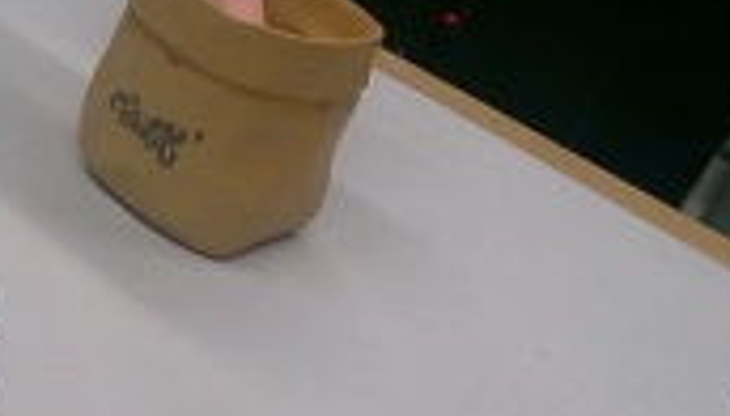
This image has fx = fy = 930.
Q: What is the distance between the camera and the spot at pixel <252, 375>? Tell me briefly.
A: I'd estimate 247 millimeters.
Q: what is distance of the spot at pixel <256, 303> to the camera
Tell me briefly.
A: Estimated at 279 millimeters.
Q: Estimate the extra distance from the camera to the spot at pixel <600, 222> compared with the spot at pixel <409, 286>. Tell me briefly.
A: It's 112 millimeters deeper.
Q: How far is the spot at pixel <218, 328> from me, looking through this camera? Tell me briefly.
A: It's about 261 millimeters away.
Q: Guess how far the spot at pixel <413, 337> is from the lens. Tell me briefly.
A: Around 292 millimeters.
Q: What distance is the spot at pixel <184, 95> from the camera at? Tell me briefly.
A: I'd estimate 270 millimeters.
Q: How far is the spot at pixel <600, 222> away from the spot at pixel <184, 95>? Tell me briefly.
A: Straight line: 231 millimeters.
